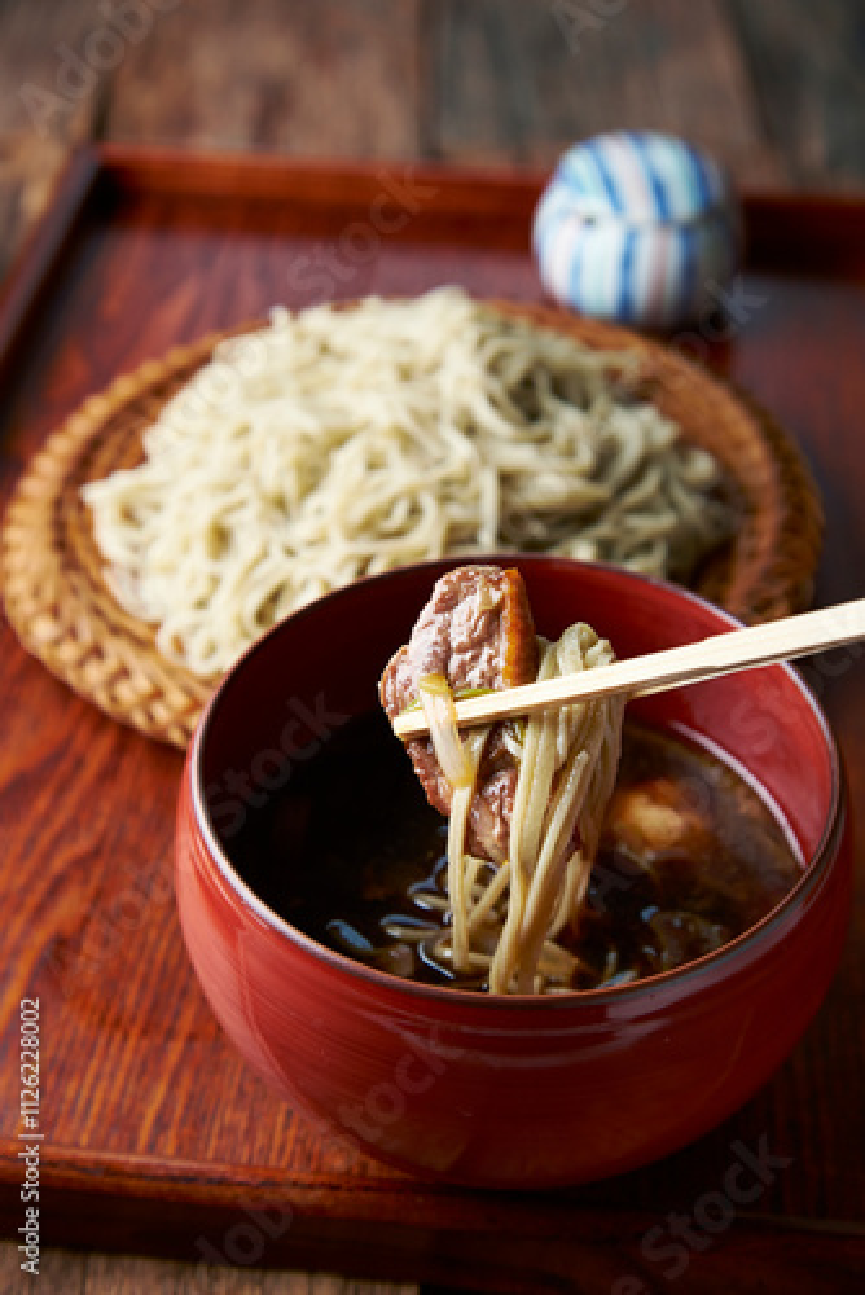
[request] i need the depth for the dipping sauce
[reply] approx. 0.489 meters
[request] Teleop here, how wide is the meat slice held by chopsticks near (470,661) so I can set the jaws?
[reply] approx. 0.031 meters
[request] distance from the ceramic striped sphere near (638,229) to the noodle pile on basket near (389,464)?
[reply] approx. 0.168 meters
